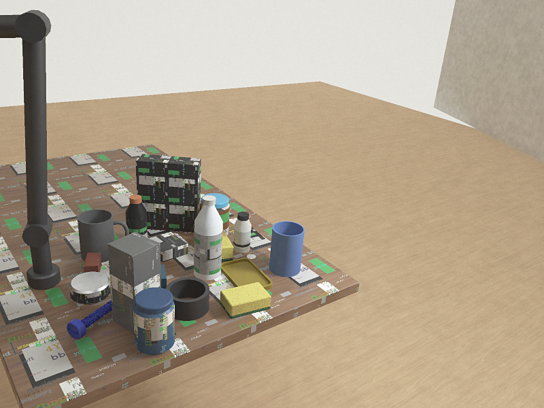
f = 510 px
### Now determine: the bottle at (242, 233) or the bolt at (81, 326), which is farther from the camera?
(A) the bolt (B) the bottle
(B)

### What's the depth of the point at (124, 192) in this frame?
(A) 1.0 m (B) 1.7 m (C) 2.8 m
(B)

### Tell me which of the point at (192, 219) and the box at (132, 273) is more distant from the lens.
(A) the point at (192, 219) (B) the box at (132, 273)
(A)

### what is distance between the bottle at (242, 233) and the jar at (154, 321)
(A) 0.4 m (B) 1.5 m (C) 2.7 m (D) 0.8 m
(A)

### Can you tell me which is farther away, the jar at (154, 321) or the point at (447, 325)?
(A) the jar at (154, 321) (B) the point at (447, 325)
(B)

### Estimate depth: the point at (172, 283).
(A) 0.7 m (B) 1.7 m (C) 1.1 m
(C)

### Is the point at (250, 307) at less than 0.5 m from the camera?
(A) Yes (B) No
(B)

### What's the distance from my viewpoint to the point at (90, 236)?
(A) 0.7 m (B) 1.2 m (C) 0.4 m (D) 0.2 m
(B)

